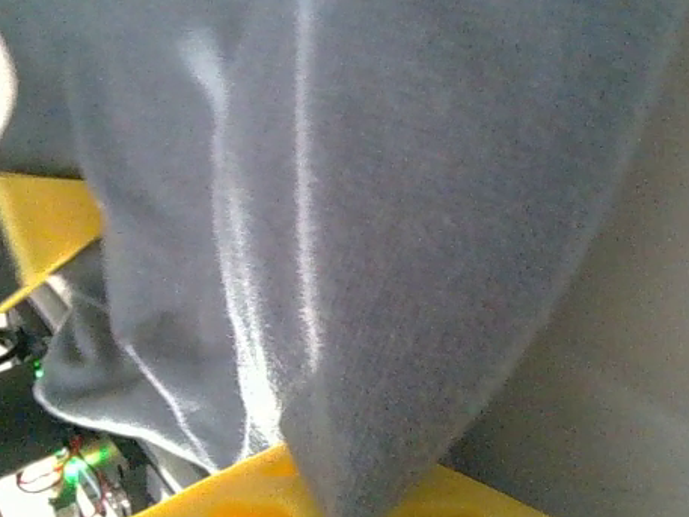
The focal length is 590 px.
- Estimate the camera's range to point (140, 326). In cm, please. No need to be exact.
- It's roughly 18 cm from the lens.
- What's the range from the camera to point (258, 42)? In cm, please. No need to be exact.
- Looks like 12 cm.
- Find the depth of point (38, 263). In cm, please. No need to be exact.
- About 18 cm.
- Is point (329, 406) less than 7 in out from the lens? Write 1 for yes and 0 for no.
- 1
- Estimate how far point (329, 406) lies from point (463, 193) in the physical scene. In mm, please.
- I get 35 mm.
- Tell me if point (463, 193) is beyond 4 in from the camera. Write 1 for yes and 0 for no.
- 0
